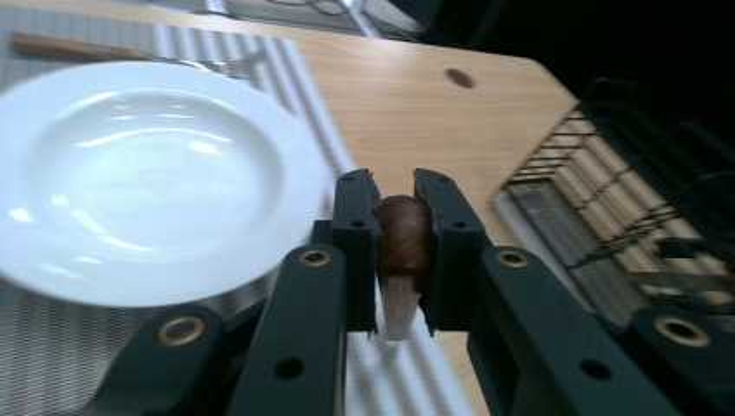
Operator: Give me the depth of the point at (526, 111).
A) 29 centimeters
B) 56 centimeters
Robot: B
Operator: How far away does the point at (312, 21) sit from the point where this was shot?
A) 187 centimeters
B) 332 centimeters
C) 590 centimeters
Robot: A
Operator: Can you tell if the point at (541, 283) is more than 20 centimeters away from the camera?
A) No
B) Yes
Robot: A
Operator: Estimate how far from the lens the point at (132, 283) is.
A) 28 centimeters
B) 20 centimeters
C) 14 centimeters
D) 10 centimeters
Robot: B
Operator: At what distance from the camera does the point at (285, 123) appear?
A) 14 centimeters
B) 31 centimeters
Robot: B
